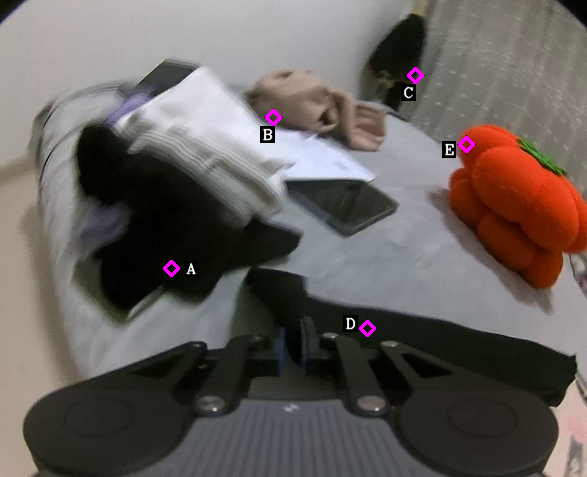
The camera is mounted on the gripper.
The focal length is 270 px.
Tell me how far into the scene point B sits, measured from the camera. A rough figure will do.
Somewhere near 55 cm.
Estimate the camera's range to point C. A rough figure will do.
About 185 cm.
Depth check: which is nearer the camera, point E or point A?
Going with point A.
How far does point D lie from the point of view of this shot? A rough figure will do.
22 cm or so.
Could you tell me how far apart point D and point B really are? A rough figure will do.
They're about 51 cm apart.
